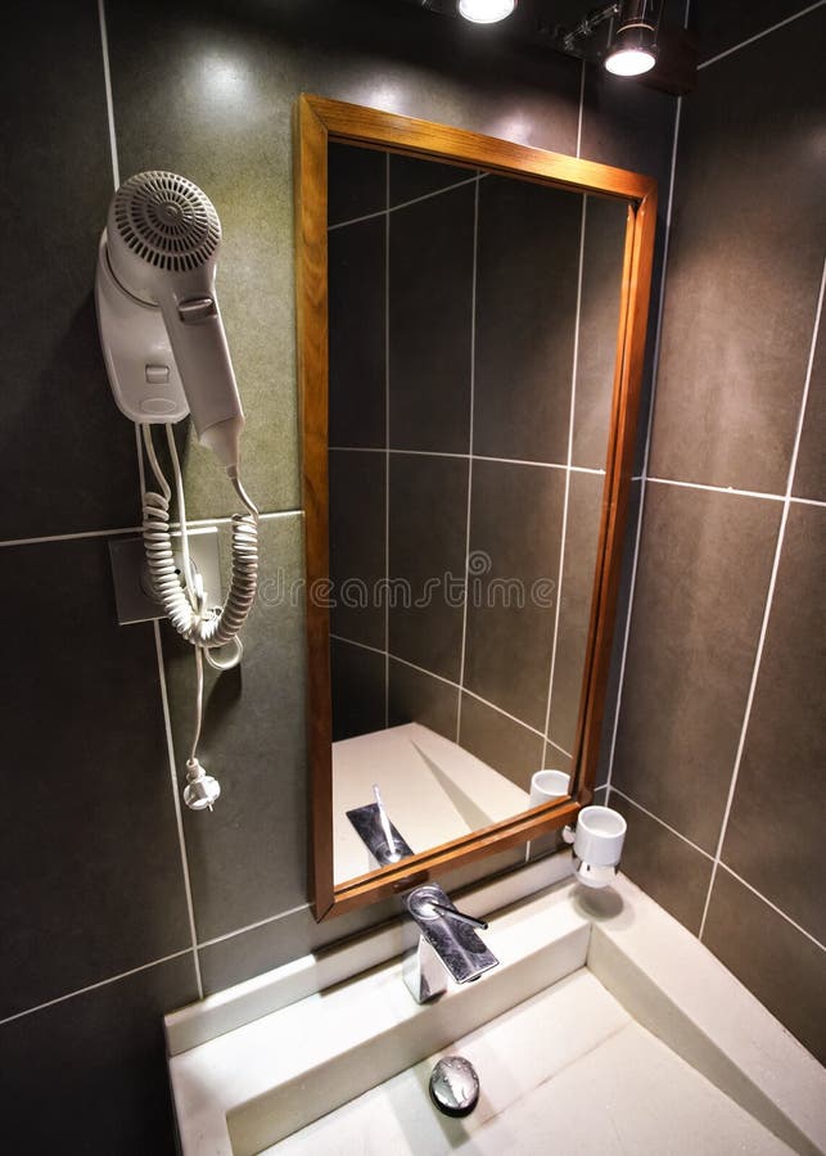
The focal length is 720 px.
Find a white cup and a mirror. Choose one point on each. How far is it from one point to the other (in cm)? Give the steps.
White cup: at (599, 844), depth ≈ 84.5 cm
Mirror: at (457, 483), depth ≈ 77.7 cm
Offset in the image plane ≈ 45.0 cm
Depth offset = 84.5 − 77.7 = 6.8 cm
Total distance = √(offset in the image plane² + depth offset²) = √(45.0² + 6.8²) = 45.5 cm
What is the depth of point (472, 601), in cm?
81.6
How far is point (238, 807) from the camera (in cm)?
68.1
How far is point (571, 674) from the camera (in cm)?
87.2
